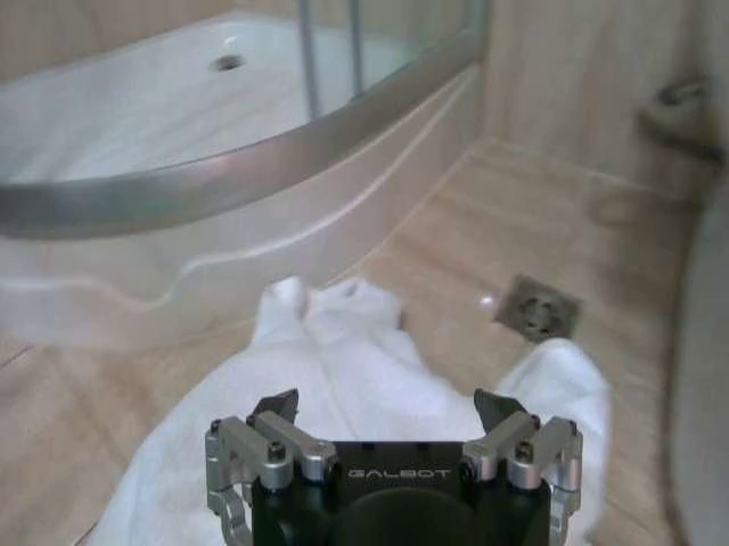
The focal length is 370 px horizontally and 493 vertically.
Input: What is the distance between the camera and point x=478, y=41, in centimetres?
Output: 80.7 centimetres
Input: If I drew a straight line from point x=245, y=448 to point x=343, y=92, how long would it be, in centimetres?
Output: 50.7 centimetres
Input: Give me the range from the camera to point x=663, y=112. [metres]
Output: 0.664 metres
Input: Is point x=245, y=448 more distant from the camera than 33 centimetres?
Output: no
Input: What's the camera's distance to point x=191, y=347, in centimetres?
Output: 57.9 centimetres
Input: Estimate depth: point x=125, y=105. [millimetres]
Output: 888 millimetres
